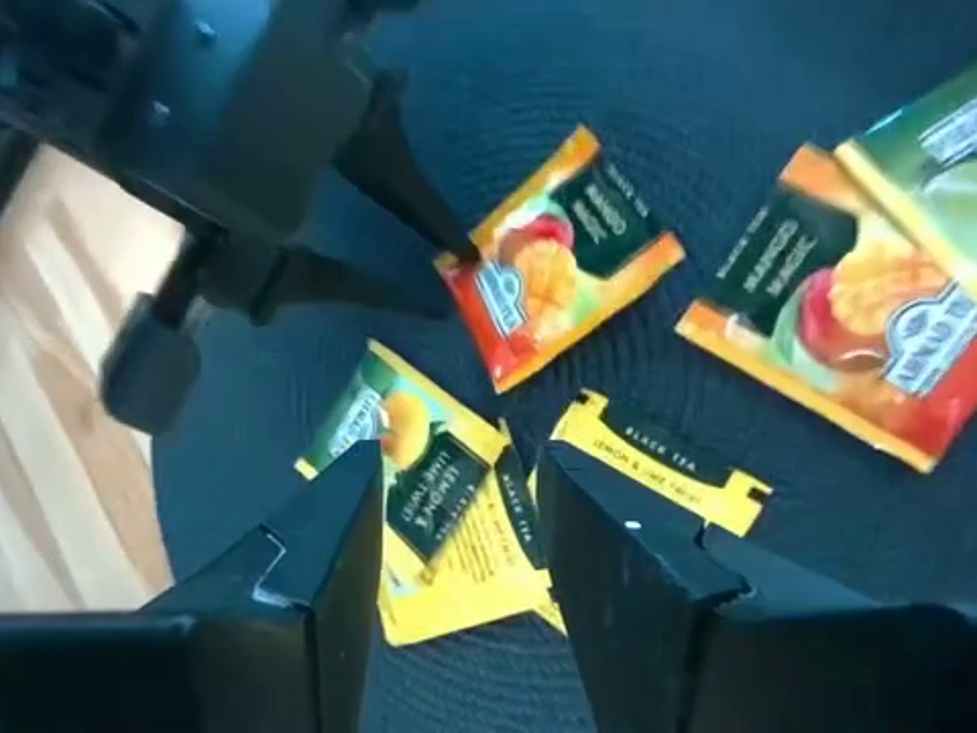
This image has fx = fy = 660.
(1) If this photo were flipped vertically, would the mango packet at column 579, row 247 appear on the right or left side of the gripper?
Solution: right
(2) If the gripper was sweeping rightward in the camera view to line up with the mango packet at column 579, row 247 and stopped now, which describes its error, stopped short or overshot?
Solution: stopped short
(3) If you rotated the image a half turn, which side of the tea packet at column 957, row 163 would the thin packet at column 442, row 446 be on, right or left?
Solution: right
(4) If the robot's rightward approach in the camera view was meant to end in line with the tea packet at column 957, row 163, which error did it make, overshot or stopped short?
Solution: stopped short
